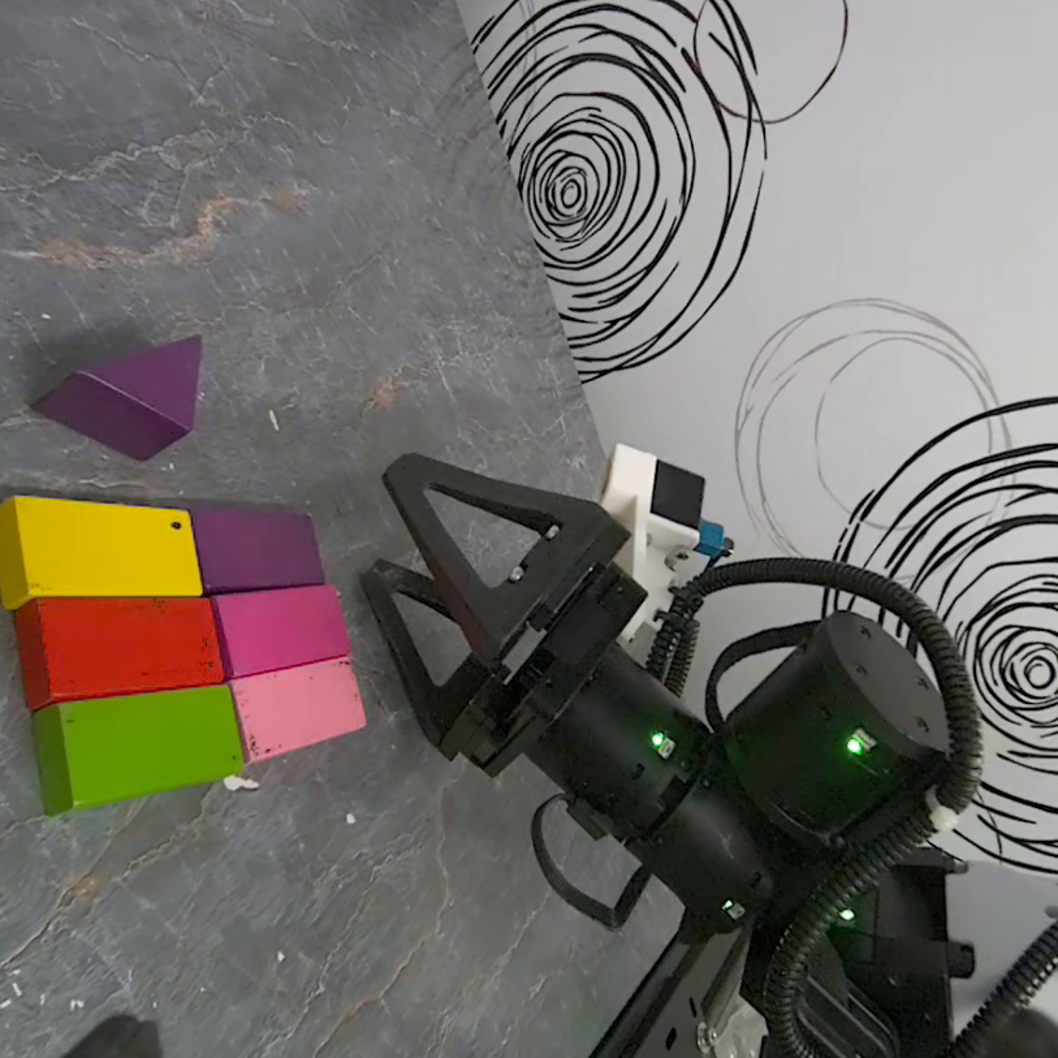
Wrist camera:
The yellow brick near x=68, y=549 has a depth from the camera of 10.8 inches.
